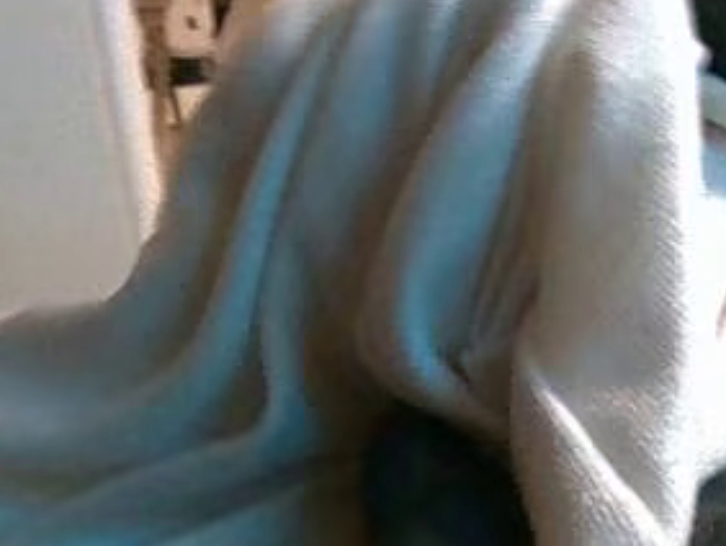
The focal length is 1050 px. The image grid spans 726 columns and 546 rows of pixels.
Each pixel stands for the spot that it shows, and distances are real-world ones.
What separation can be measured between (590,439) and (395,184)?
0.029 meters

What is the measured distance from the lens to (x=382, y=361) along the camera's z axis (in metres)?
0.081

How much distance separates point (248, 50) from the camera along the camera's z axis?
9.2cm

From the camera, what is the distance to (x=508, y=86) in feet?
0.246

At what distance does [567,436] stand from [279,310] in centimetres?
3.2

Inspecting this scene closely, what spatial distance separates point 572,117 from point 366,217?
0.066ft

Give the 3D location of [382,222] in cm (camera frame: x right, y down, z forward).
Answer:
(0.2, -0.4, 8.3)

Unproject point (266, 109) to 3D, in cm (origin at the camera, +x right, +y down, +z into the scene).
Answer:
(-0.8, -1.4, 9.2)

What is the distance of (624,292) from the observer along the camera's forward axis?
0.216 feet

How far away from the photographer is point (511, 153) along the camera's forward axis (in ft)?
0.244

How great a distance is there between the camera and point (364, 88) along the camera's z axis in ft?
0.275

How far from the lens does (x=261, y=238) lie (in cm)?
9.1

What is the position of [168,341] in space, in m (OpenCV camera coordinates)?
(-0.018, 0.006, 0.099)

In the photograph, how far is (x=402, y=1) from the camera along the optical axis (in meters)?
0.082

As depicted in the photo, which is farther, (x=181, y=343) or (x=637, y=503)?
(x=181, y=343)

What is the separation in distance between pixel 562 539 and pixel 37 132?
0.274 metres

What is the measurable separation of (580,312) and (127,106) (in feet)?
0.882

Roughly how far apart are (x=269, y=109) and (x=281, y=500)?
1.32 inches

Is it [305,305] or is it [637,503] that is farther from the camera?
[305,305]

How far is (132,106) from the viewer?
0.320 meters
